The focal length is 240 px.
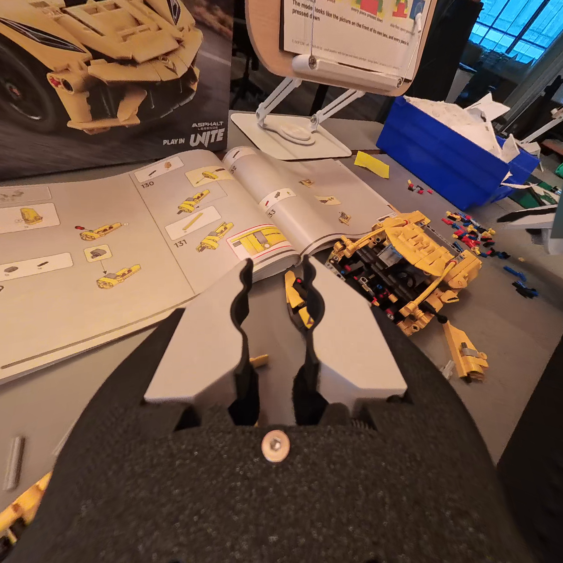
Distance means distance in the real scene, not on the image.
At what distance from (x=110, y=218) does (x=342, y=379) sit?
0.266 meters

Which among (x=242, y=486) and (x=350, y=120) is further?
(x=350, y=120)

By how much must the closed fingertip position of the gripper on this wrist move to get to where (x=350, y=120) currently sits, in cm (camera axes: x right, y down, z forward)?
(19.1, -43.1, 50.2)

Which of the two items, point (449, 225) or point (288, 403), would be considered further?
point (449, 225)

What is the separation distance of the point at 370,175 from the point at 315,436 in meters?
0.521

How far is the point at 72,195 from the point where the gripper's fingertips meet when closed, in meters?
0.238

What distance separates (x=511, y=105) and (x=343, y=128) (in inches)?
272.35

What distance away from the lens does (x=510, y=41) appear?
4.319 m

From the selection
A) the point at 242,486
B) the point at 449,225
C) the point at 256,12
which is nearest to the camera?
the point at 242,486

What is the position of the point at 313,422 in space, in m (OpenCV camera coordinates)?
(0.024, 0.106, 0.177)

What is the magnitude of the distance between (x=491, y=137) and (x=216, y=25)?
1.828 ft

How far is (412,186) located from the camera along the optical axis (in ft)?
1.599

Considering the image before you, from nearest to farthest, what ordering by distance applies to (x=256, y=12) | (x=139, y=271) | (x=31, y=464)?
(x=31, y=464) < (x=139, y=271) < (x=256, y=12)

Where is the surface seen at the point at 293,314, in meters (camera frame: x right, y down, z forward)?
(0.012, 0.031, 0.225)

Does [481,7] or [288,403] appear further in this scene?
[481,7]

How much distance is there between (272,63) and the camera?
0.289 metres

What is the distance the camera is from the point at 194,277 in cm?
21.3

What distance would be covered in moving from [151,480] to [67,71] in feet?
1.052

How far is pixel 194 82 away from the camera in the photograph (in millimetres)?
281

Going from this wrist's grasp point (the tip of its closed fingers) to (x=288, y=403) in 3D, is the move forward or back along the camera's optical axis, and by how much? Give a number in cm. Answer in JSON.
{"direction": "forward", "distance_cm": 2.9}

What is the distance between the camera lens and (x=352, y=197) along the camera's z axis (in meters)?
0.399

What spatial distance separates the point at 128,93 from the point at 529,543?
492 millimetres

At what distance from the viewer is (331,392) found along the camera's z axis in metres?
0.070

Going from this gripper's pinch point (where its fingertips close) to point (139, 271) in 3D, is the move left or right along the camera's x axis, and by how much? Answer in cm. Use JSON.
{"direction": "left", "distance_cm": 12.5}

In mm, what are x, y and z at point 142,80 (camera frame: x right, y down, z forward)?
(-146, -210, 247)

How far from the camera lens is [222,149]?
0.366 metres

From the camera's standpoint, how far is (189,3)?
0.233 meters
